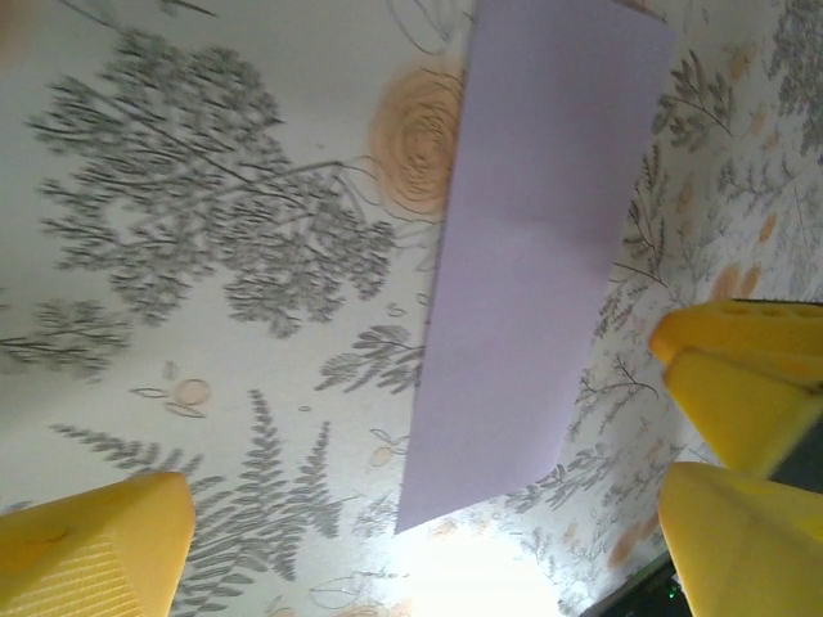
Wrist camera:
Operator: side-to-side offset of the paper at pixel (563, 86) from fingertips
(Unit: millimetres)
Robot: The left/right gap between the gripper fingers and the paper measures 47 mm to the right.
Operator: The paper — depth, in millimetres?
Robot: Looking through the camera, the paper is about 165 mm away.
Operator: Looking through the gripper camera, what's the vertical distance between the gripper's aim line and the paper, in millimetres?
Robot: Seen from the wrist camera, the paper sits off the gripper axis vertically, at 66 mm up.
